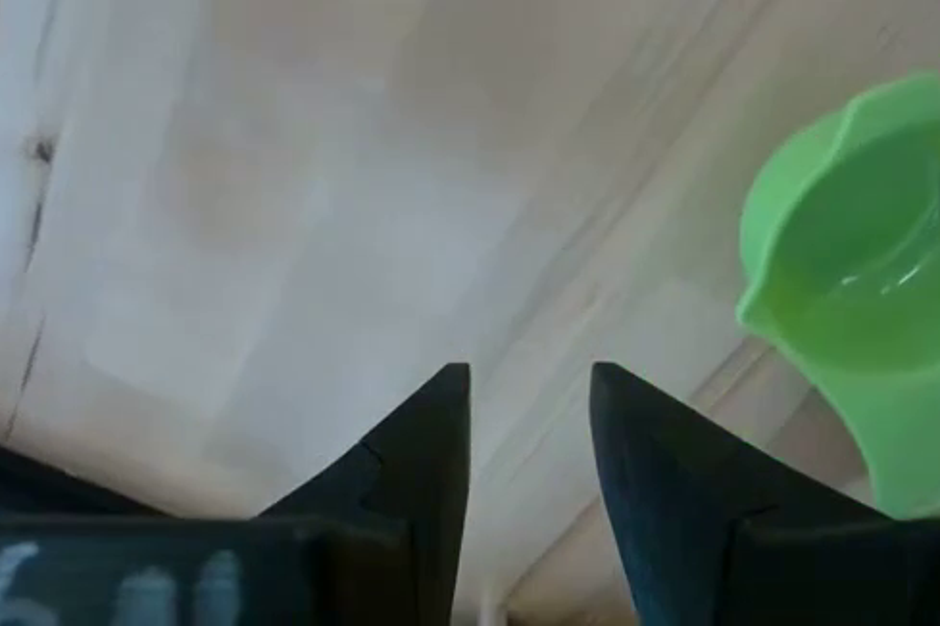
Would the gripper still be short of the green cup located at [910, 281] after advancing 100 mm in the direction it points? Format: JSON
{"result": false}
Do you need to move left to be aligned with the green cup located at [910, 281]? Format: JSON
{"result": false}
